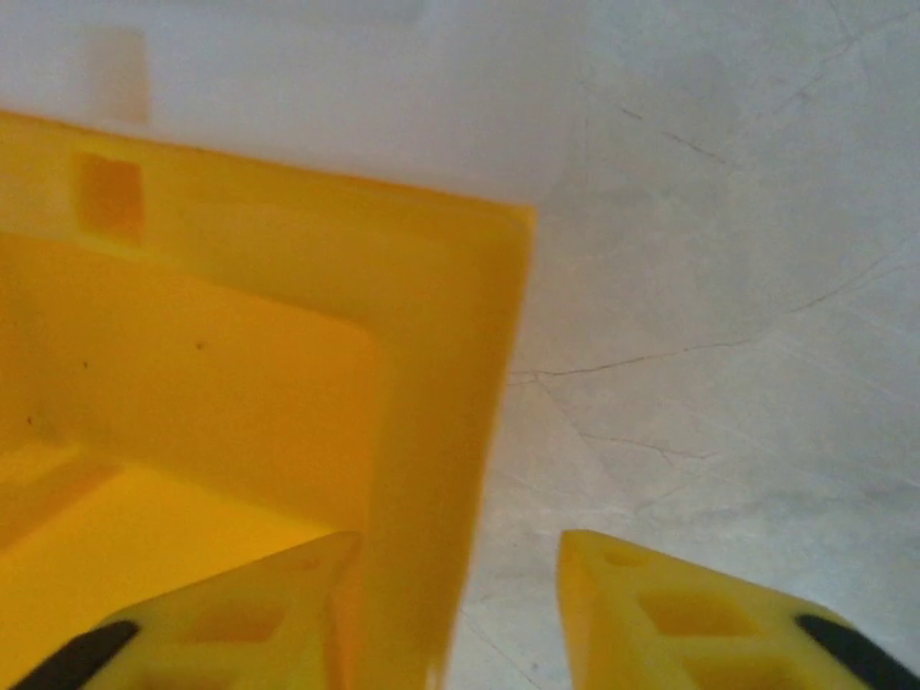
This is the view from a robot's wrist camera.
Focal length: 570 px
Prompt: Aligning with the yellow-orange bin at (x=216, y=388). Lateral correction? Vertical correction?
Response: 0.061 m left / 0.000 m up

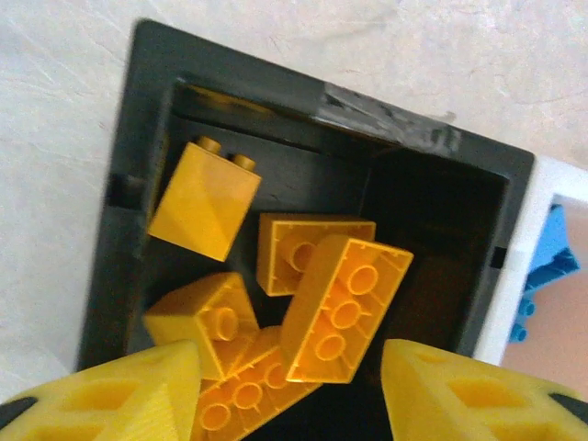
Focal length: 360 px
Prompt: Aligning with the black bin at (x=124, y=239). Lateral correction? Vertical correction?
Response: 0.039 m left / 0.032 m up

